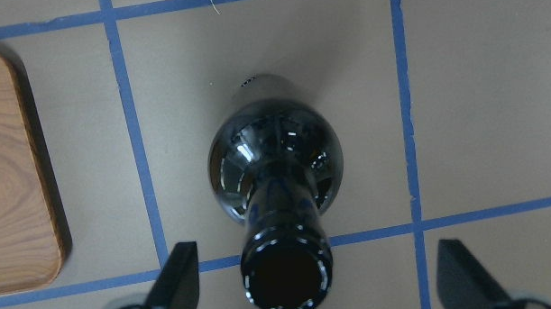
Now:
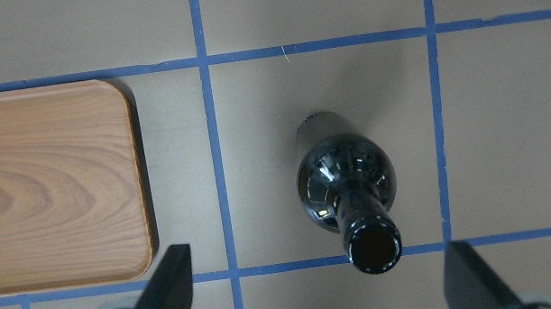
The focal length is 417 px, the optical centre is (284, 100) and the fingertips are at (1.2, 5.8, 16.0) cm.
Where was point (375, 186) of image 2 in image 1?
[309, 169]
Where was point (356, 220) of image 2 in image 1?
[264, 229]
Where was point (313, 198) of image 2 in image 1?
[227, 189]
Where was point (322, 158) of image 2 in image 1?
[241, 131]
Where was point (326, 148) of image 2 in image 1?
[247, 117]
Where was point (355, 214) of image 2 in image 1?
[268, 217]
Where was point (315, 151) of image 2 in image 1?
[233, 122]
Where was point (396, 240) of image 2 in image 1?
[321, 264]
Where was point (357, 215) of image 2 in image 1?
[268, 221]
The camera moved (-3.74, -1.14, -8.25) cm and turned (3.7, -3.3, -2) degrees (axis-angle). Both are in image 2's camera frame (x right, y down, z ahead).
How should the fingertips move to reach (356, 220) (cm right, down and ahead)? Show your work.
Match in image 1: (264, 229)
Lens distortion: small
Without the rotation = (264, 229) rotated by (-3.7, 3.3, 2) degrees = (283, 259)
Parallax in x = 283 − 356 = -73 px
Pixels from centre = 283 − 284 = -1 px
Depth = (focal length × move right − pixels from centre × move ahead) / parallax = (417 × (-3.74) − (-1) × (-8.25)) / (-73) = (-1559.58 − 8.25) / (-73) = -1567.83 / (-73) = 21.5 cm
Right of the camera = (x − centre x) × depth / focal length = (356 − 284) × 21.5 / 417 = 3.7 cm
Down from the camera = (y − centre y) × depth / focal length = (220 − 100) × 21.5 / 417 = 6.2 cm
Offset = (right, down, depth) − fingertips = (3.7, 6.2, 21.5) − (1.2, 5.8, 16.0) = (2.5, 0.4, 5.5) cm
If I closed now, would that point be between the fingertips? no
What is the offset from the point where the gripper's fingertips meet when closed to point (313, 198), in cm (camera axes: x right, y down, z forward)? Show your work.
Match in image 1: (227, 189)
Lens distortion: small
Without the rotation = (227, 189) rotated by (-3.7, 3.3, 2) degrees = (247, 215)
Parallax in x = 247 − 313 = -66 px
Pixels from centre = 247 − 284 = -37 px
Depth = (focal length × move right − pixels from centre × move ahead) / parallax = (417 × (-3.74) − (-37) × (-8.25)) / (-66) = (-1559.58 − 305.25) / (-66) = -1864.83 / (-66) = 28.3 cm
Right of the camera = (x − centre x) × depth / focal length = (313 − 284) × 28.3 / 417 = 2.0 cm
Down from the camera = (y − centre y) × depth / focal length = (198 − 100) × 28.3 / 417 = 6.7 cm
Offset = (right, down, depth) − fingertips = (2.0, 6.7, 28.3) − (1.2, 5.8, 16.0) = (0.8, 0.9, 12.3) cm
If I closed now, would that point be between the fingertips? no
